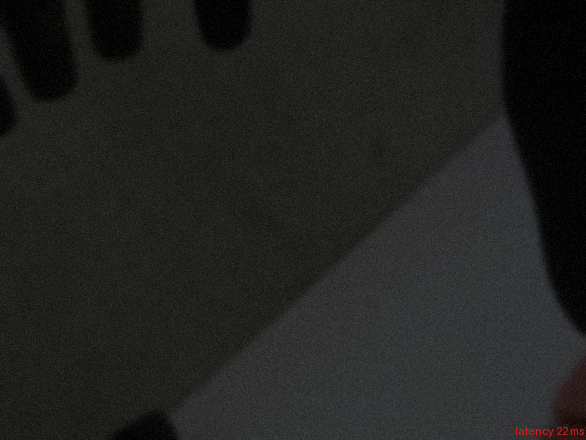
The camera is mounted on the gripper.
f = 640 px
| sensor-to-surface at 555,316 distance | 40.4 centimeters |
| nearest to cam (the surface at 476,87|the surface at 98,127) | the surface at 98,127 |
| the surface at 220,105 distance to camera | 72.0 centimeters |
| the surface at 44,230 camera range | 63.1 centimeters |
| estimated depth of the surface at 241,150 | 72.7 centimeters |
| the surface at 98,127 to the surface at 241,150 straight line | 16.0 centimeters |
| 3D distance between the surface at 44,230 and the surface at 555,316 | 47.4 centimeters |
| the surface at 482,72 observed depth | 87.6 centimeters |
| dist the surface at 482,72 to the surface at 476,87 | 2.2 centimeters |
